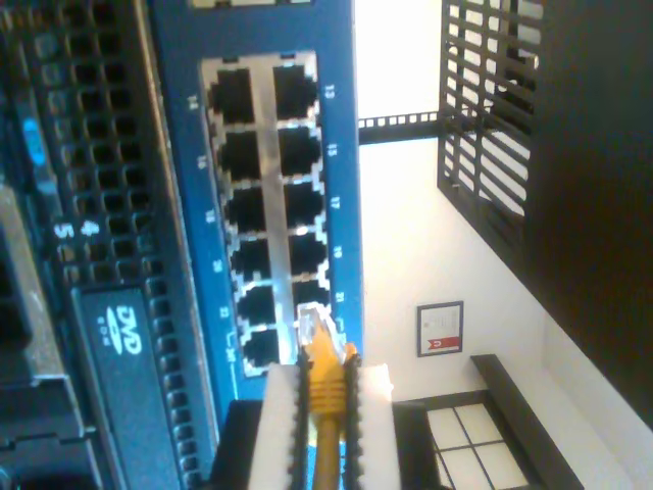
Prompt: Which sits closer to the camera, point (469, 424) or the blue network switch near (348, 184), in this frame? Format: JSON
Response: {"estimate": "blue network switch near (348, 184)"}

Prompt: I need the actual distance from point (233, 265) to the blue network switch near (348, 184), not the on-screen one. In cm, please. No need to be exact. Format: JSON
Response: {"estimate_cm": 4}

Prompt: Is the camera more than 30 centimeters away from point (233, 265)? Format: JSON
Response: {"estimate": false}

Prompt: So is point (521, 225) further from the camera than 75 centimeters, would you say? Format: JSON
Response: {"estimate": false}

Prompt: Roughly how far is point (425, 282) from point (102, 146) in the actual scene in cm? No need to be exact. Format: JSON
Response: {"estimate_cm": 259}

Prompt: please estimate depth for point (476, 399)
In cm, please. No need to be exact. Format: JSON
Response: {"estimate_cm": 284}

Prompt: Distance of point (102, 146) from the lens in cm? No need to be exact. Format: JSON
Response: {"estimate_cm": 13}

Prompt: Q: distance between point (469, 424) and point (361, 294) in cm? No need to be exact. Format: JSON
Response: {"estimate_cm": 277}

